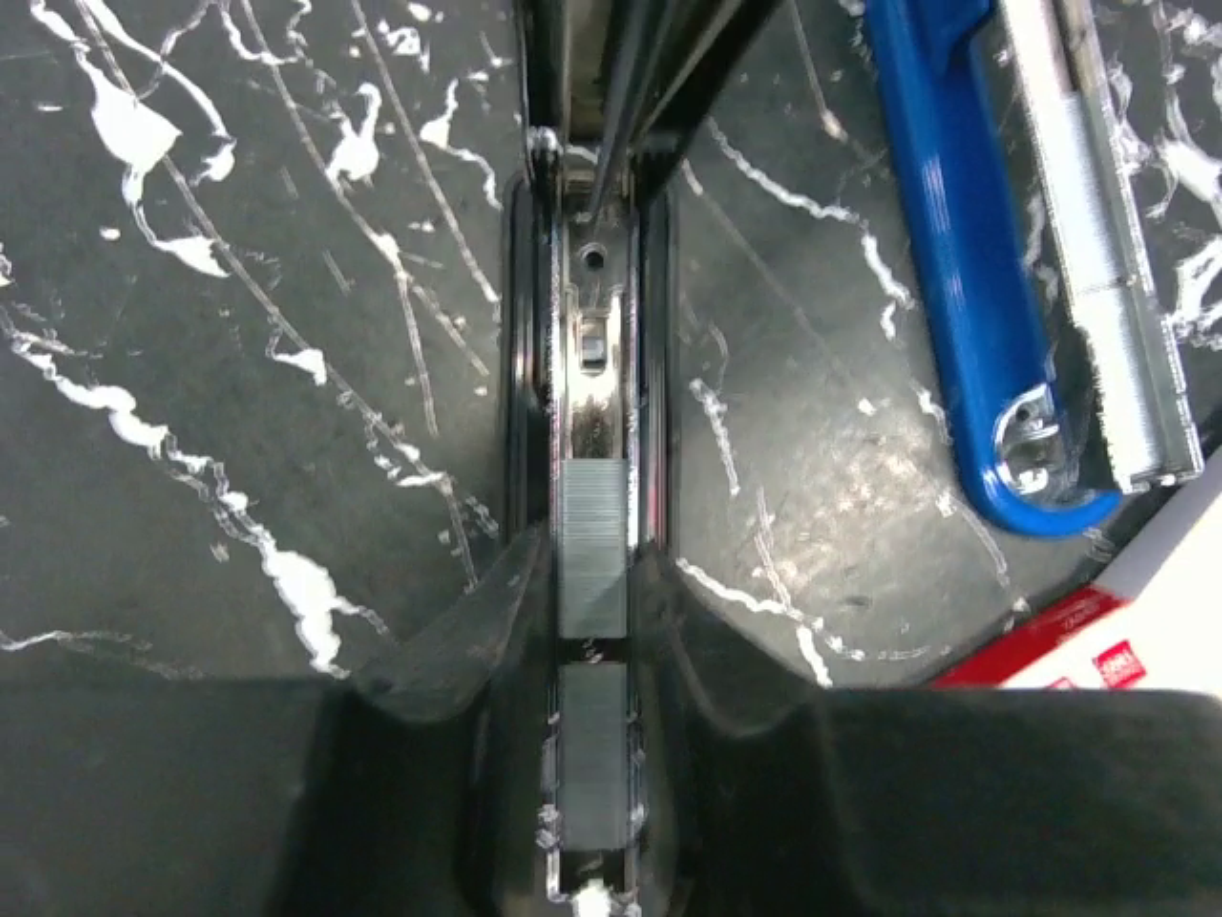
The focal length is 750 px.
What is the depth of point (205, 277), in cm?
16.4
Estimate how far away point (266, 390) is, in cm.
16.6
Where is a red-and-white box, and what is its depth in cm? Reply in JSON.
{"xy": [1142, 629], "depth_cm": 15.9}
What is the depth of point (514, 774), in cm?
7.3
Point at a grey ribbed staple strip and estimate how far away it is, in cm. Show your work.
Position in the image: (592, 482)
Edges: (592, 459), (592, 637)
Size in the image = 637 − 459 = 178 px
True size ≈ 3.1 cm
Distance = focal length × true size / size in the image = 750 × 3.1 / 178 = 13.1 cm
